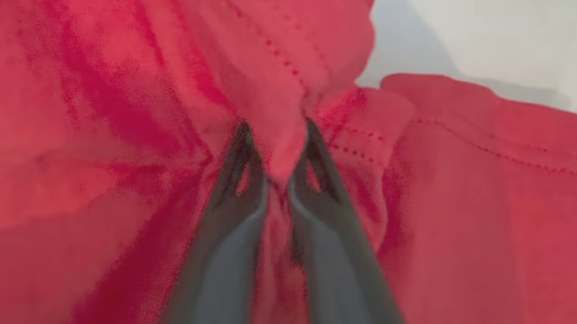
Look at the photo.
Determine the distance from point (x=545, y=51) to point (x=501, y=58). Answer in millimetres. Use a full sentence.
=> The distance of point (x=545, y=51) from point (x=501, y=58) is about 15 millimetres.
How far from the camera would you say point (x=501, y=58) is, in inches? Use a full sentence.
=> The distance between the lens and point (x=501, y=58) is 6.3 inches.
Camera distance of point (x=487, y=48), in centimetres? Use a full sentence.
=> Relative to the camera, point (x=487, y=48) sits at a depth of 15.9 centimetres.
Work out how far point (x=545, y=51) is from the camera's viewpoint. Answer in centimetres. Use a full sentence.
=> Seen from the camera, point (x=545, y=51) lies at a depth of 15.8 centimetres.
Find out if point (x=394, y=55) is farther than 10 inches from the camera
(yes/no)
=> No.
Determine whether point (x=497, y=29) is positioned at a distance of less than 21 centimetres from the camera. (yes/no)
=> Yes.
